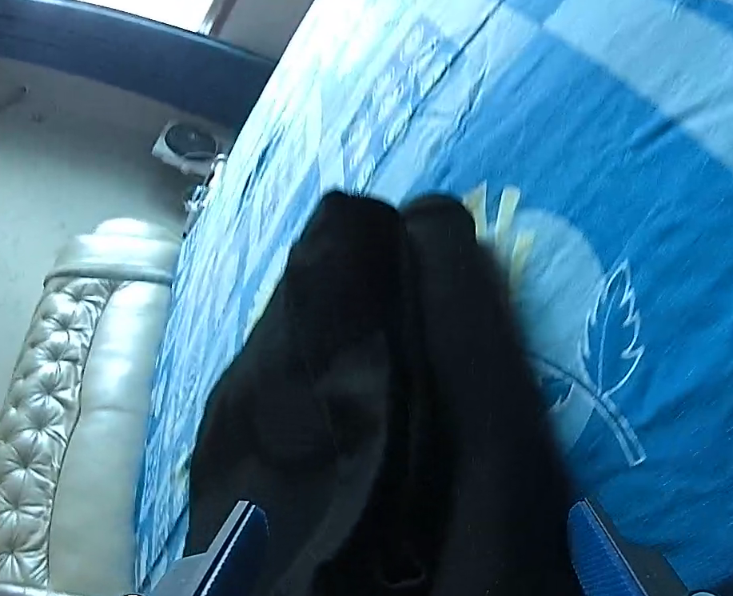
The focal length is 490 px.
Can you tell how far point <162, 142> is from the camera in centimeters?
around 266.8 cm
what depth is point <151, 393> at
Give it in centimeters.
around 150.6 cm
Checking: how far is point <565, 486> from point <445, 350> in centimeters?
around 6.0 cm
